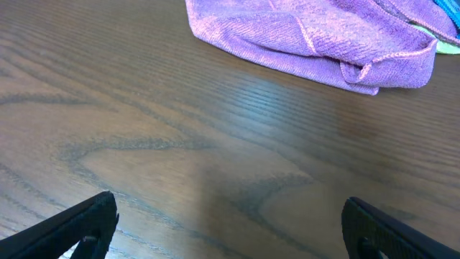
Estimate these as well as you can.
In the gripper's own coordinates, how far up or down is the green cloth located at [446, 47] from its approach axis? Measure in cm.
It's 4.8 centimetres up in the gripper's frame.

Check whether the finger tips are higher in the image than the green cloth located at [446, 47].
No.

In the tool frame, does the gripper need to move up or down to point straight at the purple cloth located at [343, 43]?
Go up.

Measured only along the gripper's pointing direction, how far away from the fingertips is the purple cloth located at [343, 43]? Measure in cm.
About 13.1 centimetres along the axis.

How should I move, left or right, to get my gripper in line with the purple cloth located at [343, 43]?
Looks like right.

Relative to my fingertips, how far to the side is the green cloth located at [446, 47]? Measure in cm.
Something like 22.3 centimetres right.

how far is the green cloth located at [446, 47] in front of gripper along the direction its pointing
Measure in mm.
About 181 millimetres.

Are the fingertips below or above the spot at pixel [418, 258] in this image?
The fingertips appear above the spot at pixel [418, 258] in the image.

